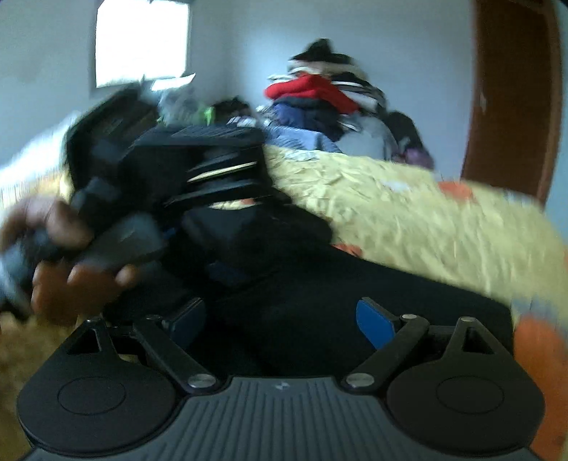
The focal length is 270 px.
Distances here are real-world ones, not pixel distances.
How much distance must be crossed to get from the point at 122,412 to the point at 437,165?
258.5 cm

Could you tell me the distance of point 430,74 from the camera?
1.820 metres

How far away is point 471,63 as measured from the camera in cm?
157.6

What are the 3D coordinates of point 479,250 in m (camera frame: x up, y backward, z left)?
(-0.025, -0.291, -0.259)

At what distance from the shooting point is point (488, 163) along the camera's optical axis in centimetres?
181.0

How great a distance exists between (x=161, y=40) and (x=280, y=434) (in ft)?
9.937

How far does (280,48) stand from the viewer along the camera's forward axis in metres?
2.373

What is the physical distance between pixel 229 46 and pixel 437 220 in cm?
324.8

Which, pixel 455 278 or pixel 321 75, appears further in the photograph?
pixel 321 75

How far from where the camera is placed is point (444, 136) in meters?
1.978

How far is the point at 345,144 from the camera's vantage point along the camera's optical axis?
6.126 ft

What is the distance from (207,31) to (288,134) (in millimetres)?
2406

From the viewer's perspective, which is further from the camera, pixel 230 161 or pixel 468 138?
pixel 468 138

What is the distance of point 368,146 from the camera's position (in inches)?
71.38

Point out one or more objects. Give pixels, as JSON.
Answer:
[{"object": "window", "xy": [141, 40]}, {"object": "brown door", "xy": [512, 91]}, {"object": "pants", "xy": [321, 285]}]

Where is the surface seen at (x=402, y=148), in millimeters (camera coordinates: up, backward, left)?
(654, -1926, -934)

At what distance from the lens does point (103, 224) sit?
0.142m

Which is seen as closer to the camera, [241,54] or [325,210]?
[325,210]
